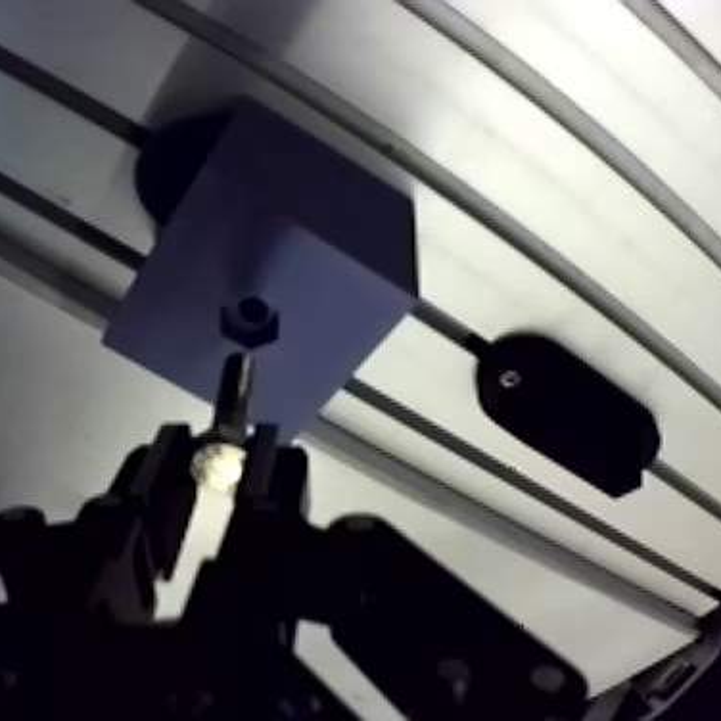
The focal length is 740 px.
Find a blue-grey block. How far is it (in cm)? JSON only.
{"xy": [286, 229], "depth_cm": 20.4}
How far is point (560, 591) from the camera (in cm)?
39.9
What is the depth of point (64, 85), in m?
0.25
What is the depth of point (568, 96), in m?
0.24
